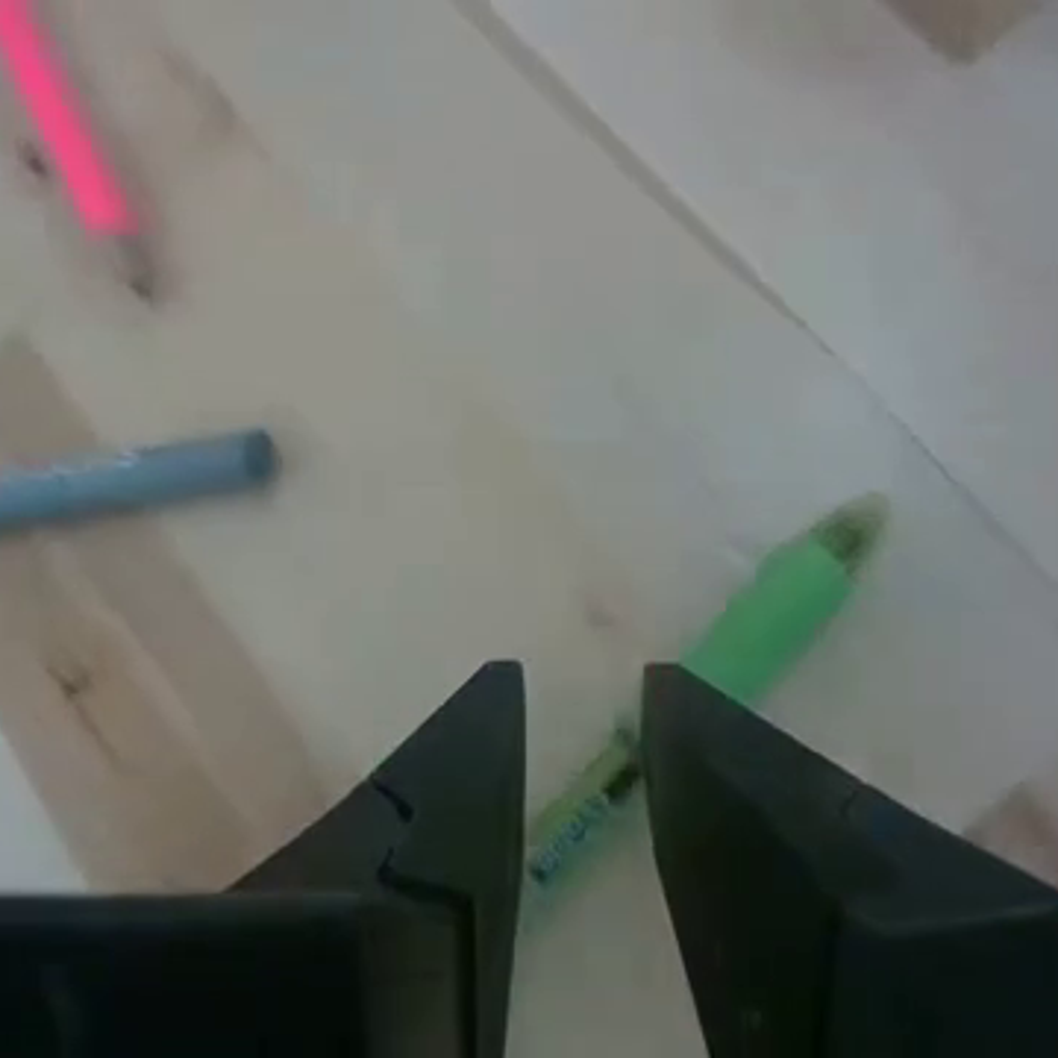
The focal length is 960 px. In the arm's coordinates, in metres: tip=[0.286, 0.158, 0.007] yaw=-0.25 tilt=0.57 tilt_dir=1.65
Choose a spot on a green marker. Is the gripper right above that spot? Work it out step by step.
Green marker: at (762, 633)
Spot straight below the gripper: (605, 699)
Error right in the picture ≈ 0.021 m
Error up in the picture ≈ 0.008 m
Picture right, in the arm's axes = (cos(yaw), sin(yaw)) = (cos(-0.25), sin(-0.25)) = (0.969, -0.247)
Picture up, in the arm's axes = (-sin(yaw), cos(yaw)) = (0.247, 0.969)
Move = error right · picture right + error up · picture up = 0.021 · (0.969, -0.247) + 0.008 · (0.247, 0.969) = (0.022, 0.003) m
New position = tip + move = (0.286, 0.158) + (0.022, 0.003) = (0.308, 0.161) m
Length of the move = √(0.022² + 0.003²) = 0.022 m
Lined up (within 0.02 m)? 0.022 ≥ 0.02, so no
